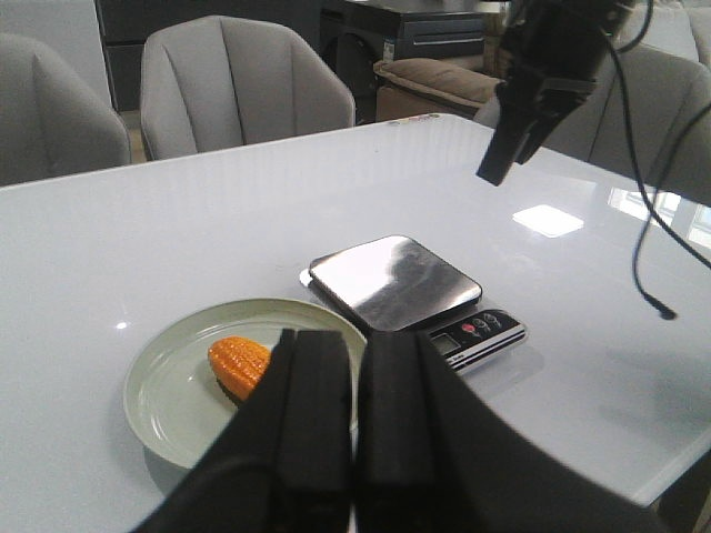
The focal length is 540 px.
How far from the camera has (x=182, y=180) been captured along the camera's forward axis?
2.733ft

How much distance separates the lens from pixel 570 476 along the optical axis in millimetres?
67

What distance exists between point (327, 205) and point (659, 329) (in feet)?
1.428

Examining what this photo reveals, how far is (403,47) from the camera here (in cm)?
218.0

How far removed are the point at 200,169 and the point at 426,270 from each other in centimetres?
47.1

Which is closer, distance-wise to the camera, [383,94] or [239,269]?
[239,269]

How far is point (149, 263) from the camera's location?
2.051ft

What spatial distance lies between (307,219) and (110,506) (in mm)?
438

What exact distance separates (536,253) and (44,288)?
22.12 inches

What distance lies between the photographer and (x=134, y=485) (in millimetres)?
375

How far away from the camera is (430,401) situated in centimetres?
8.7

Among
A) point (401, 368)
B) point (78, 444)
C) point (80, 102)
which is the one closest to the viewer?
point (401, 368)

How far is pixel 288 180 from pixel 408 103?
1257 mm

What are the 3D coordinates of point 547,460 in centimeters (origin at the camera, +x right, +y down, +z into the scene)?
(2.4, 2.8, 7.0)

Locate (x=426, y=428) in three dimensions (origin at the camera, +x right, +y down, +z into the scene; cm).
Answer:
(1.1, 2.9, 8.4)

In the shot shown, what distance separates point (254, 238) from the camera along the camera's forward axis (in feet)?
2.249

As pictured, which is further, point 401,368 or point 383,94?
point 383,94

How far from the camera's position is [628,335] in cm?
54.6

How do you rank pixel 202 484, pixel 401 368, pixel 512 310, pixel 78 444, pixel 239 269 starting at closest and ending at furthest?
pixel 202 484 < pixel 401 368 < pixel 78 444 < pixel 512 310 < pixel 239 269

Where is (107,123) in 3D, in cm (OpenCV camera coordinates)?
(-46.2, -21.9, 101.7)

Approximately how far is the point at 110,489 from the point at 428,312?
0.933 feet

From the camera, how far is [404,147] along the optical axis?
1.008m

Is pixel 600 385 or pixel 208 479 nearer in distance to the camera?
pixel 208 479
